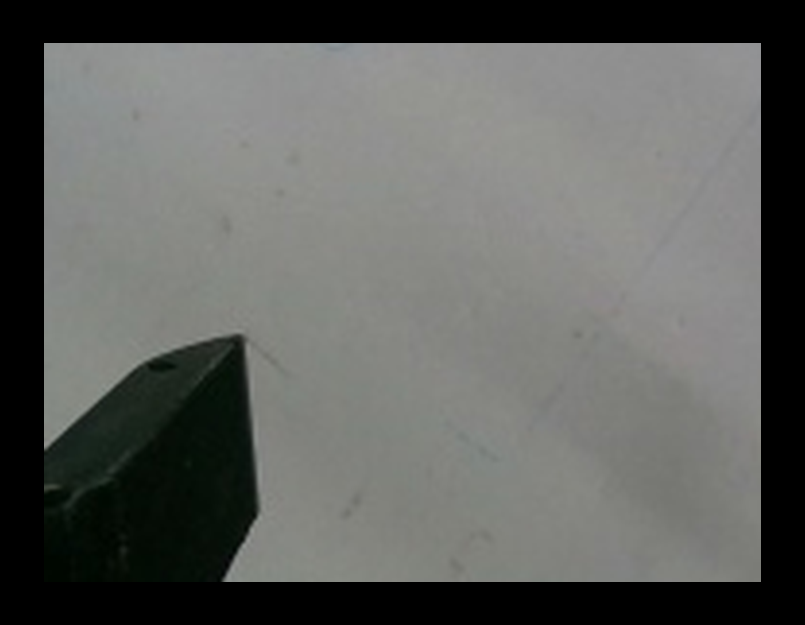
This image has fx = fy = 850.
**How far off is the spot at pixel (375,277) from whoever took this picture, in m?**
0.190 meters.

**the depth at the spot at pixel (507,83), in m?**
0.186 meters.

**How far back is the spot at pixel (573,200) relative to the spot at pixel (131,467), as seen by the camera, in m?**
0.106 meters.

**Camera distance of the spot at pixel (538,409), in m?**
0.178 meters.

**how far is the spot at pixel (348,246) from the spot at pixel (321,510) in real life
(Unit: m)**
0.059 meters.

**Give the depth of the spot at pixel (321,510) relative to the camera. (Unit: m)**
0.188 meters.

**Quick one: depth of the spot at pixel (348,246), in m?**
0.192 meters.

